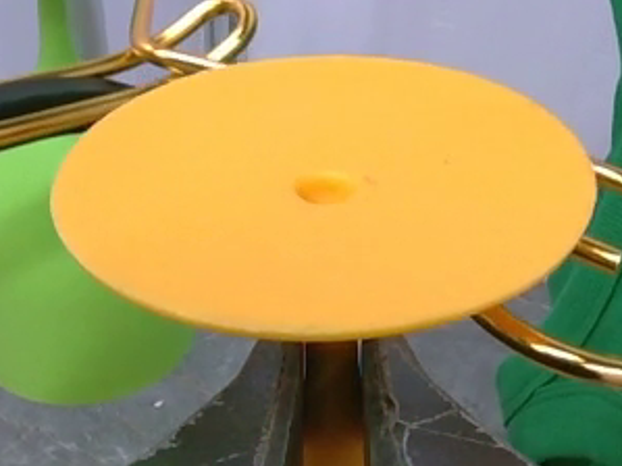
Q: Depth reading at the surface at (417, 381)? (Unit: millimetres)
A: 105 mm
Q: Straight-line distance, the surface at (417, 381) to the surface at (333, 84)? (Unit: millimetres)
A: 56 mm
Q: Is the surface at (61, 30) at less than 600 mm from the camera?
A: yes
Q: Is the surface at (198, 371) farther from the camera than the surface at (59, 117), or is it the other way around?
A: the surface at (198, 371)
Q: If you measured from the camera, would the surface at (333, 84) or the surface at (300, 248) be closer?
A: the surface at (300, 248)
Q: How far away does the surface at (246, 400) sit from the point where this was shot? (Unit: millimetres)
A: 100 mm
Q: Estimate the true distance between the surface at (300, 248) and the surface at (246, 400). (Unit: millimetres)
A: 20 mm
